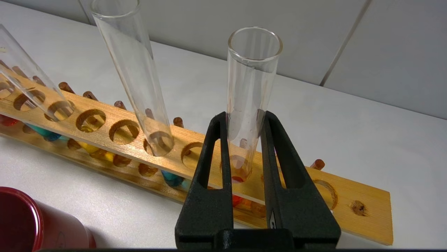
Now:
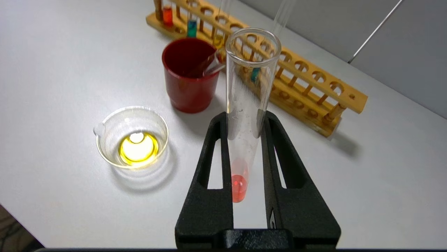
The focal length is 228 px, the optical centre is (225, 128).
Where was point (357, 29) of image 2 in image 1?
[317, 37]
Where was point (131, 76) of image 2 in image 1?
out of view
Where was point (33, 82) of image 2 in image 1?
out of view
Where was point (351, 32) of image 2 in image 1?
[310, 43]
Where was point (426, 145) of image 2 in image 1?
out of view
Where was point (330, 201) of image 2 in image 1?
out of view
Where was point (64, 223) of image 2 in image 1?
out of view
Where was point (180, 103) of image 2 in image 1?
out of view
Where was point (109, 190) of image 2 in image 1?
out of view
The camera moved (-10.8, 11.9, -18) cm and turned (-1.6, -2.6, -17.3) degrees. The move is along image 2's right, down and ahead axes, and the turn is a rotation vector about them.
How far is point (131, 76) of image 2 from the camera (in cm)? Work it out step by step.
In image 1: out of view, so can't triangulate
Depth: about 38.7 cm
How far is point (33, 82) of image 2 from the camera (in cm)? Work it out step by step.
In image 1: out of view, so can't triangulate
Depth: about 34.9 cm
